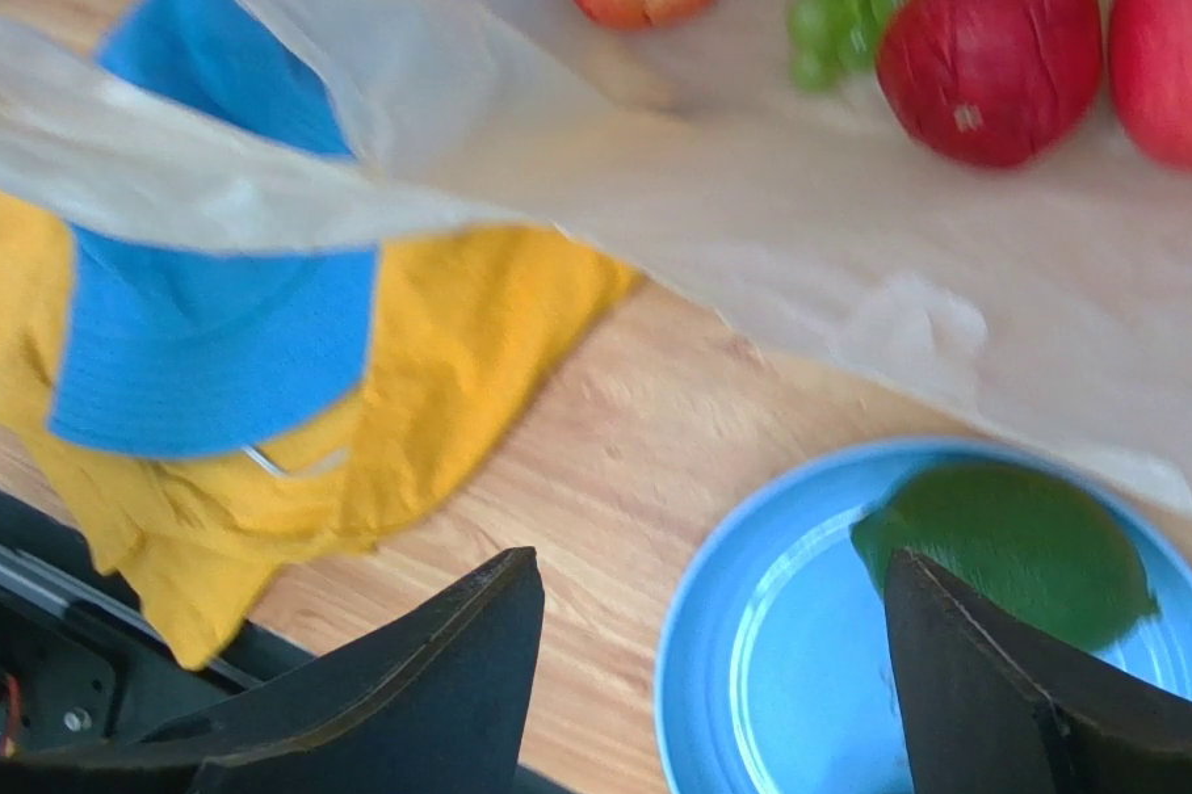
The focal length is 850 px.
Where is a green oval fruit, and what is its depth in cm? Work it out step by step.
Position in the image: (1008, 547)
Opposite edges: (874, 506), (1150, 585)
Size in pixels = √((1150 − 874)² + (585 − 506)²) = 287 px
Real size ≈ 8.3 cm
Depth = focal length × real size ÷ size in pixels = 850 × 8.3 ÷ 287 = 24.6 cm
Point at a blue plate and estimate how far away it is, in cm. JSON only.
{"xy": [771, 669], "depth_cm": 33.1}
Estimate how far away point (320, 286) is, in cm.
35.9
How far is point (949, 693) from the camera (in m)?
0.11
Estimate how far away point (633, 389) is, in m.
0.34
